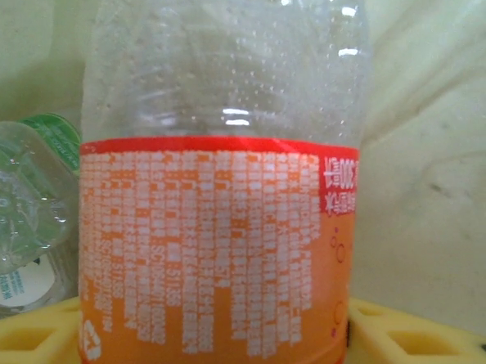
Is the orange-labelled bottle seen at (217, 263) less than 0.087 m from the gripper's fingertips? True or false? true
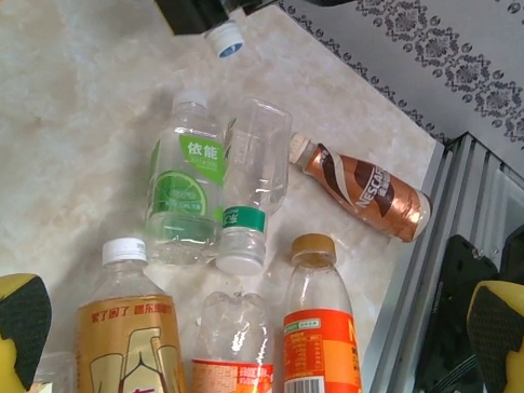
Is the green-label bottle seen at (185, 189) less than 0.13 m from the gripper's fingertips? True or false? false
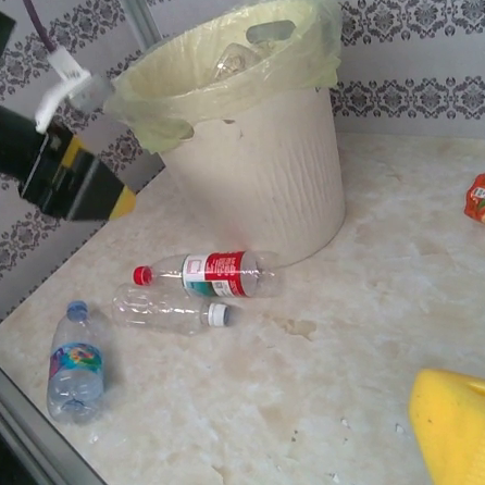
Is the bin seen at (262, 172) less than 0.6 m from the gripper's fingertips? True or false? true
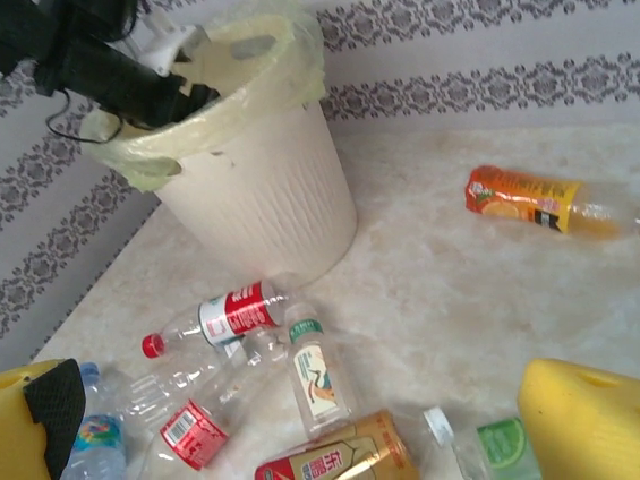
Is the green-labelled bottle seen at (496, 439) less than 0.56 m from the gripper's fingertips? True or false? true
